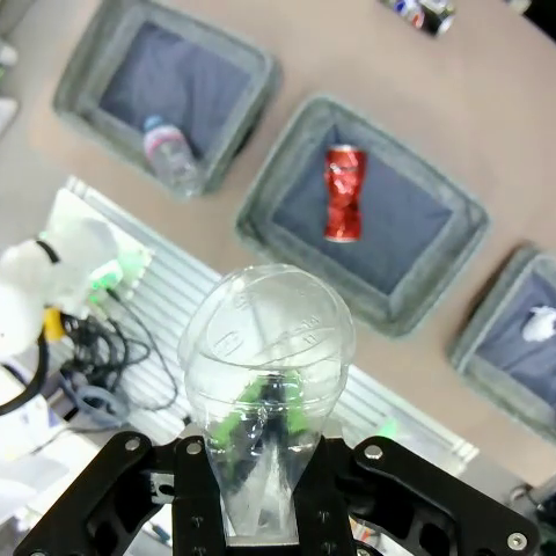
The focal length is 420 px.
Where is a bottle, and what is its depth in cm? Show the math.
Location: (167, 150)
Endpoints: (152, 166), (189, 147)
Apparent size = √((189 − 152)² + (166 − 147)²) = 42 px
Real size ≈ 5.4 cm
Depth = focal length × real size / apparent size = 420 × 5.4 / 42 = 54.0 cm
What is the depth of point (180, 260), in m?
0.813
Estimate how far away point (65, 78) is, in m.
0.531
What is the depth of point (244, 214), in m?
0.558
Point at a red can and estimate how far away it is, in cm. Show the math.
Location: (345, 159)
Endpoints: (339, 241), (347, 144)
Apparent size = √((347 − 339)² + (241 − 144)²) = 97 px
Real size ≈ 12.6 cm
Depth = focal length × real size / apparent size = 420 × 12.6 / 97 = 54.6 cm
